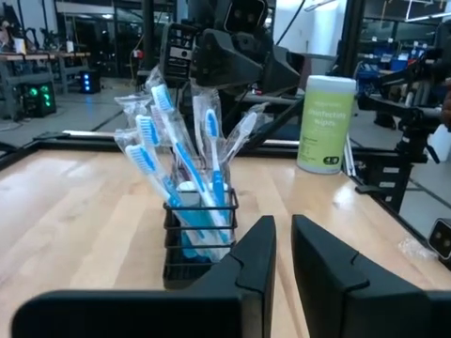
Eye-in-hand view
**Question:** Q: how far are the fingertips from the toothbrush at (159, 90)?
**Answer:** The gap from the gripper tips to the toothbrush at (159, 90) is around 23.2 cm.

